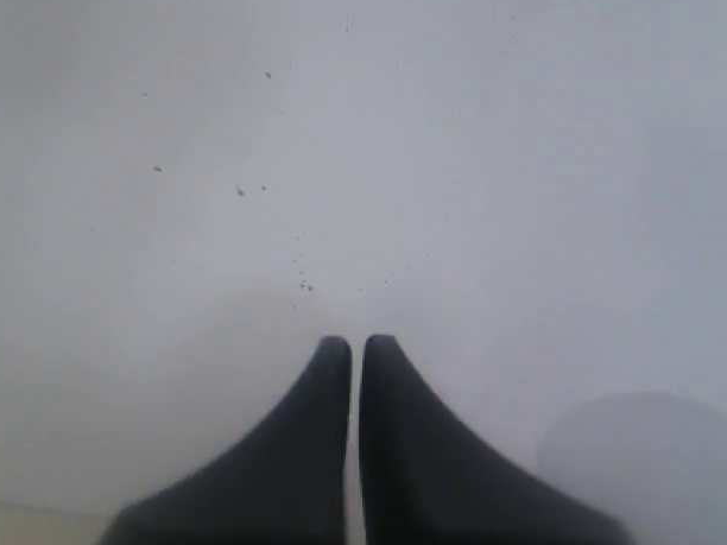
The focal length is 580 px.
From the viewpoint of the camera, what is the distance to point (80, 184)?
631 millimetres

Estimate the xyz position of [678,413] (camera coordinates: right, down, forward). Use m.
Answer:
(0.424, 0.189, 0.806)

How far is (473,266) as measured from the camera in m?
0.73

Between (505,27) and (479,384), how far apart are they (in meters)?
0.43

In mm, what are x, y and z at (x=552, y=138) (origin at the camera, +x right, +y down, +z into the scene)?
(233, -166, 716)

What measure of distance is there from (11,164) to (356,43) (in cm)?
39.4

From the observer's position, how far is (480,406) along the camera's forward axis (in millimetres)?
764

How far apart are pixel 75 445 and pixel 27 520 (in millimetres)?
91

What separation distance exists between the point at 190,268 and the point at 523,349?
0.43 m

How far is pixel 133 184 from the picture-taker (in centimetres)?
63.7

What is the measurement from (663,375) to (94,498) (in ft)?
2.42

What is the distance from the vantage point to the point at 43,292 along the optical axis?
649 mm

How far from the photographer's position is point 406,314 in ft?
2.39

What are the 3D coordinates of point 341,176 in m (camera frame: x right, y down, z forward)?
(-0.025, -0.112, 0.672)

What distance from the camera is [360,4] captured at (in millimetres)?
640

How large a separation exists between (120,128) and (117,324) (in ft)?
0.72

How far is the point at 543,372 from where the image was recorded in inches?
30.74

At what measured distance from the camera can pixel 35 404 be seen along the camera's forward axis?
0.67 meters
